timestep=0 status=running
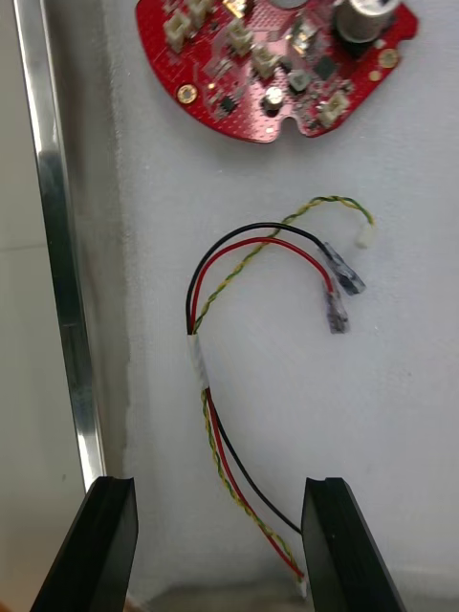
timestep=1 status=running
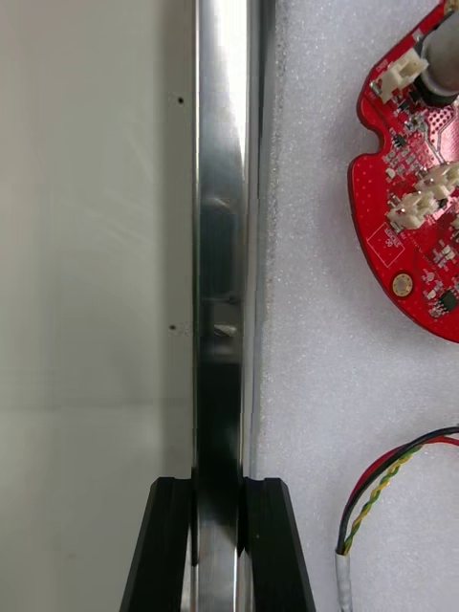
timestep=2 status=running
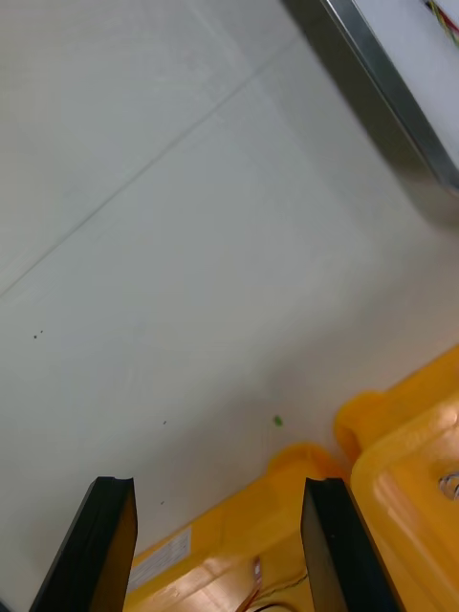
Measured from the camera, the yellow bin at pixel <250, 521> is 22.4 cm away.
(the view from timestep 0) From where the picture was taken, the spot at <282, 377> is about 16.0 cm away.
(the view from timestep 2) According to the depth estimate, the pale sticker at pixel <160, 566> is 24.2 cm from the camera.
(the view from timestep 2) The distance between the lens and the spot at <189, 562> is 22.4 cm.
